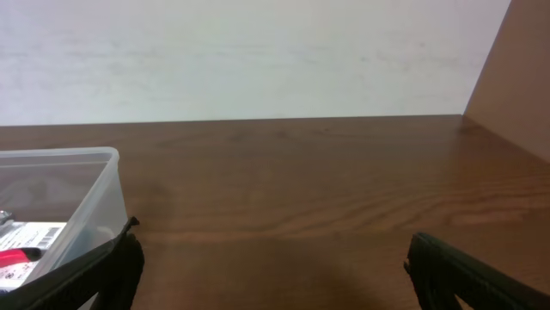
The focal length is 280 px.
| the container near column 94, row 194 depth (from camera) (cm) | 23.8 |
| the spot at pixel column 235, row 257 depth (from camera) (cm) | 30.1 |
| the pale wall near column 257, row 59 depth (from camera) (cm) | 56.3 |
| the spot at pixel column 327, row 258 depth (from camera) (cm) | 30.2 |
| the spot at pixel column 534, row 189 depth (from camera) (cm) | 41.9 |
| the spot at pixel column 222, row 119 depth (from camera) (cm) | 61.7 |
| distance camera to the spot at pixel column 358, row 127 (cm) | 59.7 |
